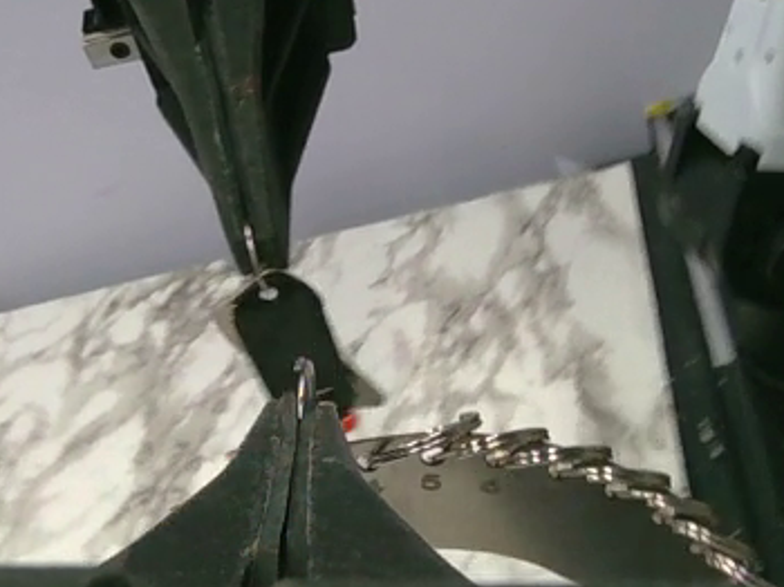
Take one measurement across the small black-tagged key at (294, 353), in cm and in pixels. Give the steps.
Physical span ≈ 2.0 cm
Opposite edges: (261, 374), (330, 332)
Span in pixels = sqrt((330 - 261)^2 + (374 - 332)^2) = 81 px
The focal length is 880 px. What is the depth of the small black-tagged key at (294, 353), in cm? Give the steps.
Depth = focal length * physical span / span in pixels = 880 * 2.0 / 81 = 21.7 cm
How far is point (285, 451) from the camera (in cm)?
11.9
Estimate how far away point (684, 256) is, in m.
0.577
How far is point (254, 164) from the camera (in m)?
0.203
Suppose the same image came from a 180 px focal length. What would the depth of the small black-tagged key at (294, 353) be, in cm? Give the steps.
Depth = focal length * physical span / span in pixels = 180 * 2.0 / 81 = 4.4 cm
